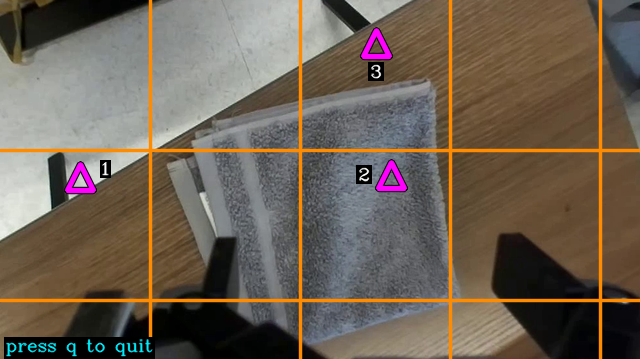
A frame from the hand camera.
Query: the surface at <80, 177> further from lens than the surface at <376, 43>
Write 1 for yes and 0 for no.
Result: 1
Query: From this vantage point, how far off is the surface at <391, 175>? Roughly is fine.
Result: 37 cm
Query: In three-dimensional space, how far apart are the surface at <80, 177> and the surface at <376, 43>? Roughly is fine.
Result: 88 cm
